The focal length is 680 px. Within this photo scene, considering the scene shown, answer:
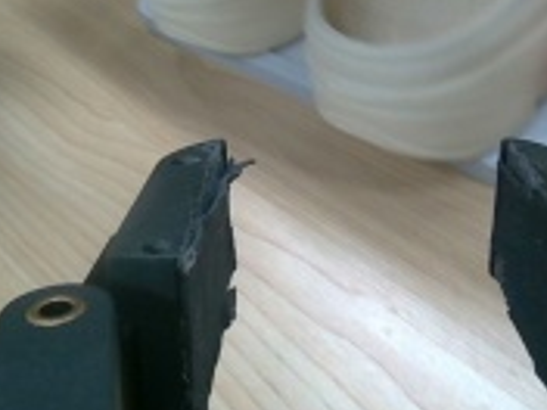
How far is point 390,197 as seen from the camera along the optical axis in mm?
257

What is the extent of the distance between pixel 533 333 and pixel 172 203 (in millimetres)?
50

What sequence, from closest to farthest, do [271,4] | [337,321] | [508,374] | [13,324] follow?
1. [13,324]
2. [508,374]
3. [337,321]
4. [271,4]

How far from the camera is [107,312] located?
2.80 inches

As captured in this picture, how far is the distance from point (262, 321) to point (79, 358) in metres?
0.180

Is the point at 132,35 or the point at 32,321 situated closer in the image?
the point at 32,321

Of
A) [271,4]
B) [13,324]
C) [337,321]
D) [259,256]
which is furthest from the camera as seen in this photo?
[271,4]

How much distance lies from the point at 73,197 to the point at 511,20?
199 mm

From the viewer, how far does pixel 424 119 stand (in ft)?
0.723

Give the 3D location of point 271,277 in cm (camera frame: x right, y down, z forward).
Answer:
(0.0, 2.7, 25.2)

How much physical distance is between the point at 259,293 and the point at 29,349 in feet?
0.606

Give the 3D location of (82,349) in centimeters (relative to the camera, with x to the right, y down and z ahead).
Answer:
(-1.8, 1.4, 6.6)

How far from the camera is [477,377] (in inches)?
8.24

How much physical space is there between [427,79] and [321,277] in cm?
8.1

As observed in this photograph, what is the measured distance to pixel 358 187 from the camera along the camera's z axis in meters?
0.264

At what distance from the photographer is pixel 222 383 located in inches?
9.23

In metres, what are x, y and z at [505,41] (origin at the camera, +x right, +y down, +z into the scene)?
(0.074, -0.052, 0.209)

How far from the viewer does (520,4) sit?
0.684 ft

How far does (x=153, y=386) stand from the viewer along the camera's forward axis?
78 millimetres

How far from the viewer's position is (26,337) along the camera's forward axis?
0.224ft

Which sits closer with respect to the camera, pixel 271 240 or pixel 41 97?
pixel 271 240

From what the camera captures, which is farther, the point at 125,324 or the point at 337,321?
the point at 337,321

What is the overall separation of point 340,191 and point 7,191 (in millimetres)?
159
